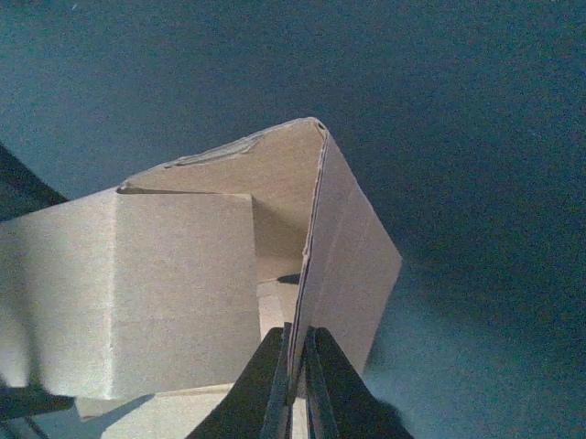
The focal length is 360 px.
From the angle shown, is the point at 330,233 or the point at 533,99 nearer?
the point at 330,233

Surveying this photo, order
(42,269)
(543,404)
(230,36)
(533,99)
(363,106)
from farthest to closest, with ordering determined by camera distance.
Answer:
(230,36) → (363,106) → (533,99) → (543,404) → (42,269)

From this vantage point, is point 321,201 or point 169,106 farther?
point 169,106

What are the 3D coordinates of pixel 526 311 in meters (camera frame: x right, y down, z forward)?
(0.108, 0.041, 0.161)

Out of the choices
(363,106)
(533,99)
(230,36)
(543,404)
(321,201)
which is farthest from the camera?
(230,36)

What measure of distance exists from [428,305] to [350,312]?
0.235 feet

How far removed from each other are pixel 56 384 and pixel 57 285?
29 mm

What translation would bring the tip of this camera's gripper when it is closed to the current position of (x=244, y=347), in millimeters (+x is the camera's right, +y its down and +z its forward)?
(-16, 4, 10)

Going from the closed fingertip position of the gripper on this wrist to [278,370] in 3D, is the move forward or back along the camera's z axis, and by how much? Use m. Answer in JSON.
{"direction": "back", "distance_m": 0.024}

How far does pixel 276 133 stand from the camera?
0.093 metres

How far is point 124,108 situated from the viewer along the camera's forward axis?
28.0 cm

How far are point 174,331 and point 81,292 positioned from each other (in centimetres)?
3.2

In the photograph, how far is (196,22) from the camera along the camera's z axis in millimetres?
268

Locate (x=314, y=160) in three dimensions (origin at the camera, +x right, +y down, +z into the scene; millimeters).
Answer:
(7, -17, 104)

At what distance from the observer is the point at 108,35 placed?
0.303 meters

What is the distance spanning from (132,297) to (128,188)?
32 millimetres

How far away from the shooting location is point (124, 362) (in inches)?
3.77

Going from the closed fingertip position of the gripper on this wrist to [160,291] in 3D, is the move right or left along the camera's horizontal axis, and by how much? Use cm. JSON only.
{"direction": "left", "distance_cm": 4.0}

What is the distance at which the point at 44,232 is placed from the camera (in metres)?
0.119

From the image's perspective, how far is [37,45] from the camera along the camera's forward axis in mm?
341

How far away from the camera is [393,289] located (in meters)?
0.184

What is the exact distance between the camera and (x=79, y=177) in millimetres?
286

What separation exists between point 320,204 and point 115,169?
9.11 inches

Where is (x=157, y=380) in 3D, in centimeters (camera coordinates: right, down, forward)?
(-3.6, 4.4, 9.7)

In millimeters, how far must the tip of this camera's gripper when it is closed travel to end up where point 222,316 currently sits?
25

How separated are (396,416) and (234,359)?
112mm

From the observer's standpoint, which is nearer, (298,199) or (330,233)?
(330,233)
